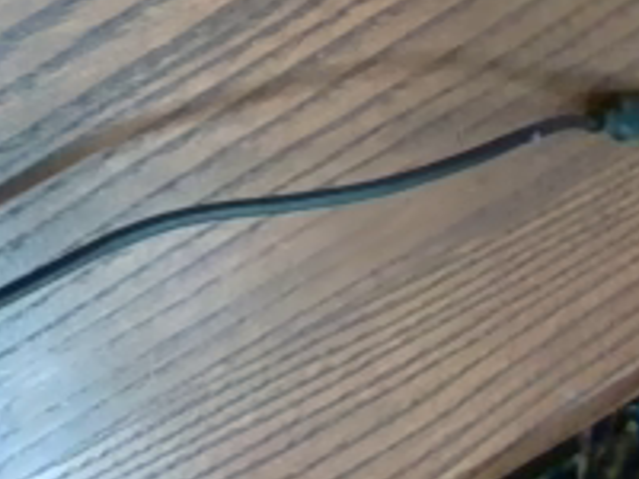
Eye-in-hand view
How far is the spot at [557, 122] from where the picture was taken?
296 mm
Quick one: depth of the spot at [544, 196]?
306 mm
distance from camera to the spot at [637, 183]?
323 mm
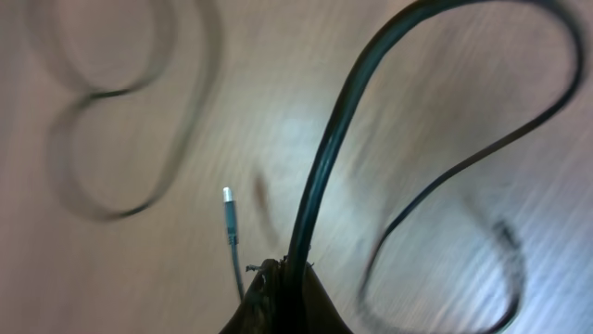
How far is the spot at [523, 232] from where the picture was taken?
253 mm
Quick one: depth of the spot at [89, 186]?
340 mm
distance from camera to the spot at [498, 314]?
265 mm
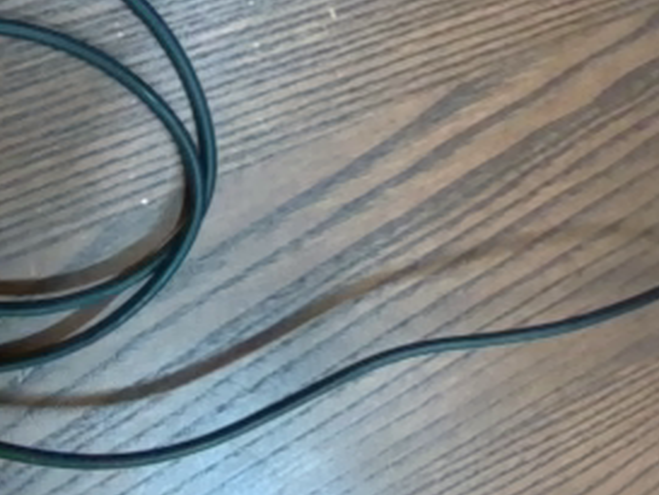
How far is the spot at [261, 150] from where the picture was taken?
210 mm
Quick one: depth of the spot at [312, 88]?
210 mm
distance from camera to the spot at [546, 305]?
256 mm
